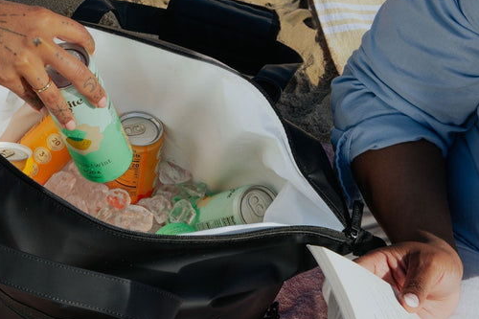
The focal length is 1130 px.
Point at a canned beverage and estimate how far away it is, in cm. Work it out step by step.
Position in the image: (93, 128)
Opposite edges: (62, 45), (110, 180)
Size in pixels = √((110 - 62)² + (180 - 45)²) = 143 px
Physical size ≈ 13.0 cm
Distance = focal length × physical size / size in pixels = 1130 × 13.0 / 143 = 102.7 cm
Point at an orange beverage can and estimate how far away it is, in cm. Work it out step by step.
Position in the image: (143, 153)
Opposite edges: (134, 202), (145, 111)
Size in pixels = √((145 - 134)² + (202 - 111)²) = 92 px
Physical size ≈ 9.2 cm
Distance = focal length × physical size / size in pixels = 1130 × 9.2 / 92 = 113.0 cm
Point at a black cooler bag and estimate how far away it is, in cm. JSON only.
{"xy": [107, 267], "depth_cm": 101.9}
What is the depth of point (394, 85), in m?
1.128
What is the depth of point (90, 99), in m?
0.991
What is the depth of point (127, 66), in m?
1.162
